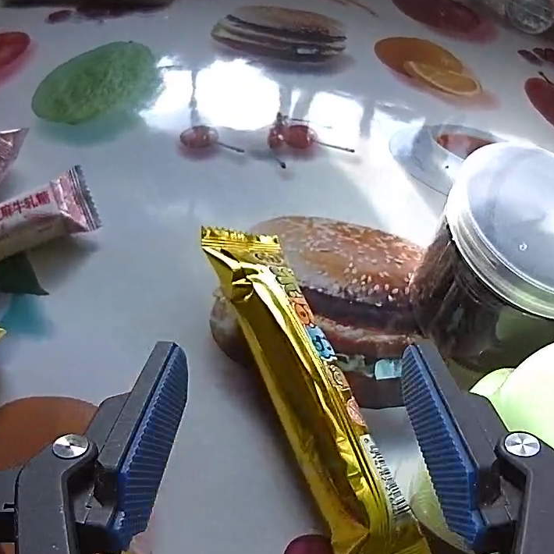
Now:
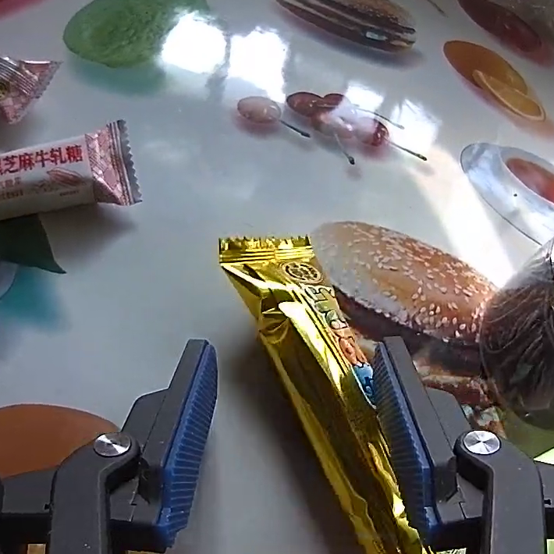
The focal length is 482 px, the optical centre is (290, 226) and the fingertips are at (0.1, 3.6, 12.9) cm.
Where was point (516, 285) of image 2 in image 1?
[431, 246]
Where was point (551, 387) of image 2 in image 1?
[484, 331]
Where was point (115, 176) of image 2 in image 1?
[78, 210]
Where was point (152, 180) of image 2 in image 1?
[113, 209]
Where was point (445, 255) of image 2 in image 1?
[375, 231]
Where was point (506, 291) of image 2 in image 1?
[426, 253]
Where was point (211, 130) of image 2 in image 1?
[160, 161]
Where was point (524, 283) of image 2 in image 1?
[435, 242]
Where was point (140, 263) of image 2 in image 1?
[108, 276]
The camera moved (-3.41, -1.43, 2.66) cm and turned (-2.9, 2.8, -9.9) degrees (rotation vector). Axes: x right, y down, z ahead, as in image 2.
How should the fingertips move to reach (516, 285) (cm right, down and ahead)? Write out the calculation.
In image 1: (431, 246)
Lens distortion: too large to triangulate
Depth by eye: about 15.5 cm
Right of the camera: about 8.0 cm
Down from the camera: about 2.1 cm
Offset = (right, down, depth) - fingertips = (8.0, 2.1, 15.5) - (0.1, 3.6, 12.9) = (7.9, -1.5, 2.6) cm
Between the fingers? no
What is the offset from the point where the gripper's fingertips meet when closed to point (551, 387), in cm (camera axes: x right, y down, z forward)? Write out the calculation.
In image 1: (484, 331)
Lens distortion: too large to triangulate
Depth by eye: about 13.6 cm
Right of the camera: about 8.6 cm
Down from the camera: about 5.3 cm
Offset = (right, down, depth) - fingertips = (8.6, 5.3, 13.6) - (0.1, 3.6, 12.9) = (8.5, 1.7, 0.7) cm
Between the fingers? no
